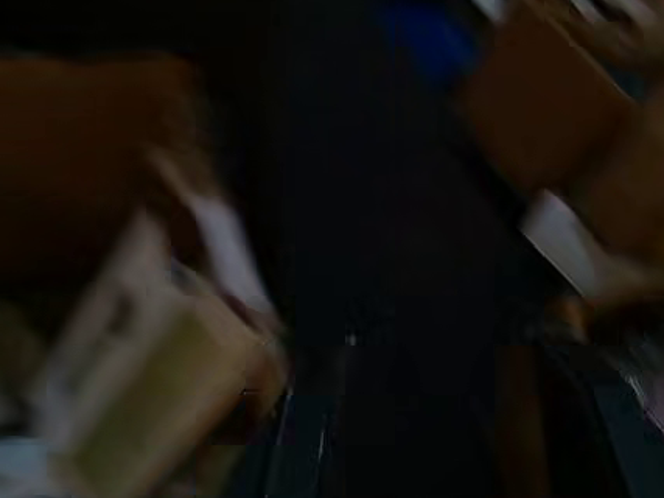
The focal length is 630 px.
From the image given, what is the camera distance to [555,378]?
0.09 m

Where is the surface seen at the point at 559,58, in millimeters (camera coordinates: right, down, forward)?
(324, -272, 878)

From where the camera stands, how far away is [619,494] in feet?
0.22

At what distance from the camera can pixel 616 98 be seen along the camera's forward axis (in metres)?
0.81

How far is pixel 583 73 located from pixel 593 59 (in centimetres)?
2.4

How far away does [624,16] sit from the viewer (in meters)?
0.83

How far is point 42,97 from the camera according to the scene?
0.984 feet

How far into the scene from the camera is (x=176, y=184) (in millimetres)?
275

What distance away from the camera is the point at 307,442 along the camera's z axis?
0.256 feet

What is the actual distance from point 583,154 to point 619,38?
0.530ft

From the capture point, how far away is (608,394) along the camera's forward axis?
8.0cm

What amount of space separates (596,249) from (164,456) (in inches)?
28.22

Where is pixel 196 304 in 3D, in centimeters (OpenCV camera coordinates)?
(-5.3, 2.2, 25.5)

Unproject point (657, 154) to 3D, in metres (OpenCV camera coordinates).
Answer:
(0.420, -0.122, 0.781)

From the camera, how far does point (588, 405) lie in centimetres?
7.9
